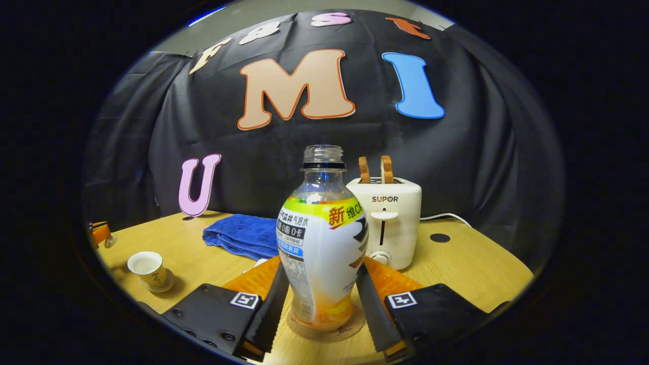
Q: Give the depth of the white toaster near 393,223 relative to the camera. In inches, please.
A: Estimated at 8.5 inches.
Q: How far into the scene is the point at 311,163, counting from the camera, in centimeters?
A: Somewhere near 9.4 centimeters.
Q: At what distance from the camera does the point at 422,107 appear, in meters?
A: Maybe 0.374 meters.
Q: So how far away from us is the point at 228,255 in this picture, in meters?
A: The point at 228,255 sits about 0.289 meters away.
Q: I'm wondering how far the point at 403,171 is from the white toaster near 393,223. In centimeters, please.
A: About 27.8 centimeters.
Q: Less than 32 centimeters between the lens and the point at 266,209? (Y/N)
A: N
